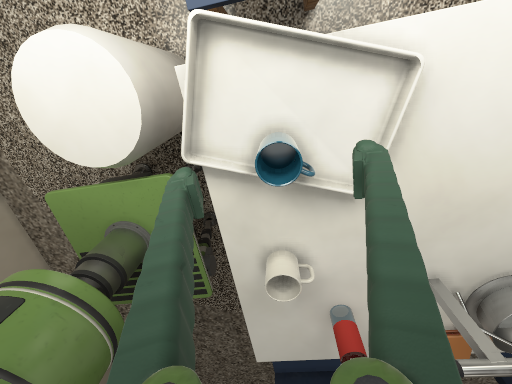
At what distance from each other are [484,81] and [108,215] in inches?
44.74

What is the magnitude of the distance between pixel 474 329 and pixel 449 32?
1.990ft

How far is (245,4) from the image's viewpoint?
105.1 centimetres

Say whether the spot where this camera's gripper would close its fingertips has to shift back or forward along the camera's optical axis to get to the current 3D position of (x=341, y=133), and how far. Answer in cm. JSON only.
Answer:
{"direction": "forward", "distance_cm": 29.0}

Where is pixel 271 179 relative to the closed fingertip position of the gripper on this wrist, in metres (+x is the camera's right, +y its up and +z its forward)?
(0.015, 0.009, 0.265)

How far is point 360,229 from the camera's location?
62.3 centimetres

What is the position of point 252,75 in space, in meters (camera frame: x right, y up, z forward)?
(-0.007, 0.231, 0.487)

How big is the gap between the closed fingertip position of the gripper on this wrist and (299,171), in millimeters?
241

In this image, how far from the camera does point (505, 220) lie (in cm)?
58.6

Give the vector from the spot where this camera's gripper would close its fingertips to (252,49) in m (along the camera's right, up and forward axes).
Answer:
(-0.023, 0.255, 0.236)

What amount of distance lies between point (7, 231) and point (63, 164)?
2.022ft

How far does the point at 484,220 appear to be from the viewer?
1.935 feet

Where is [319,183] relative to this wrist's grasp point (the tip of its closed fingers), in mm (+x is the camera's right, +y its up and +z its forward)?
(124, 2, 312)

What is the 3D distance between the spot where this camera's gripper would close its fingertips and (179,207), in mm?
99

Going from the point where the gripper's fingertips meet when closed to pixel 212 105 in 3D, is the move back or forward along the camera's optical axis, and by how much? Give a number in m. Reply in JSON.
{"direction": "forward", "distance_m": 0.284}

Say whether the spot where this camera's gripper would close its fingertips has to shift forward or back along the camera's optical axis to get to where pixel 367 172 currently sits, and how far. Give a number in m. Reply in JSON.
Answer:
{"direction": "back", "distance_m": 0.064}

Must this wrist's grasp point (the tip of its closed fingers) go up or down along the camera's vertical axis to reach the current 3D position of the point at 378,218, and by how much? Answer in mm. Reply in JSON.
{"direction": "down", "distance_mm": 29}

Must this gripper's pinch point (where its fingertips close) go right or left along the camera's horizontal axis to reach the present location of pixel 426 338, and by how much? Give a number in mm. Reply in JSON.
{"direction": "right", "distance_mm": 26}

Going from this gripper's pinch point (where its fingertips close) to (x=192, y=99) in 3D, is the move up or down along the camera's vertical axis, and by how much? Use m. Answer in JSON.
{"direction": "up", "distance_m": 0.175}

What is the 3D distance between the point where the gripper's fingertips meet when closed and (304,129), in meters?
0.33
